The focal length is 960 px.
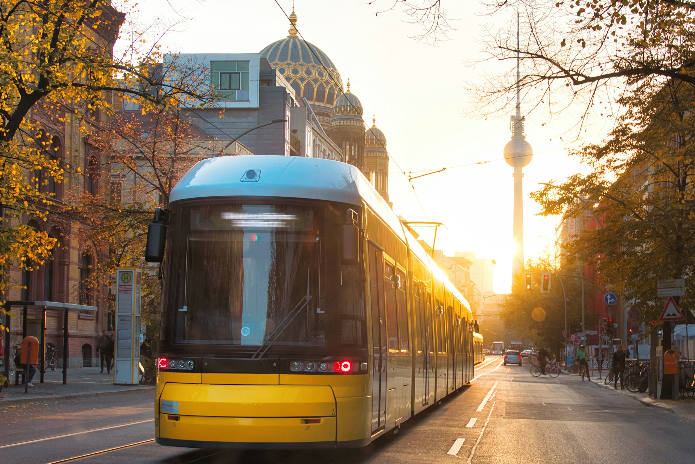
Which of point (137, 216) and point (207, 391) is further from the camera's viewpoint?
point (137, 216)

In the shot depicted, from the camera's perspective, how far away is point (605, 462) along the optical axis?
11.7 metres

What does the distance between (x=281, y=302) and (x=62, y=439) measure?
17.0 ft

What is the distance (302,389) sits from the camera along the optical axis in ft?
32.2

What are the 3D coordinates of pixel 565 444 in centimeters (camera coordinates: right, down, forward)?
(320, 312, 1388)

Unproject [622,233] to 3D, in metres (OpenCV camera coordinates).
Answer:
(8.16, 0.03, 28.06)

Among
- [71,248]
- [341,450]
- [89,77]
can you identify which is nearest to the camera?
[341,450]

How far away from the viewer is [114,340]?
42.3m

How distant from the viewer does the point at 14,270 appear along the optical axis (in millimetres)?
40564

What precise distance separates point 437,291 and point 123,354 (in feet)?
52.9

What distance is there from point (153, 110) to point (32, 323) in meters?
14.8

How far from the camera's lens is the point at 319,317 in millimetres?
10056

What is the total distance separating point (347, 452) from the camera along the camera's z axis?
469 inches

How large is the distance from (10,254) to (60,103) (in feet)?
40.9

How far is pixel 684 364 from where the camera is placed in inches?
1335

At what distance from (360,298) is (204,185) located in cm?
210

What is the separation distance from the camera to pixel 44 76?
23634 mm

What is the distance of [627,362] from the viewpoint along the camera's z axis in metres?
42.3

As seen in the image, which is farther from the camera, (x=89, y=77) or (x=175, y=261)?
(x=89, y=77)

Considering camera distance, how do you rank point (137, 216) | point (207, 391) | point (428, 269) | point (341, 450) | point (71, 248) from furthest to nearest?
1. point (71, 248)
2. point (137, 216)
3. point (428, 269)
4. point (341, 450)
5. point (207, 391)

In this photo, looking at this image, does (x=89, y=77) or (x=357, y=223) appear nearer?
(x=357, y=223)

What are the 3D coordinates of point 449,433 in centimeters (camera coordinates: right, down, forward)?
(163, 322, 1520)

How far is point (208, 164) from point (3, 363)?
24946 mm
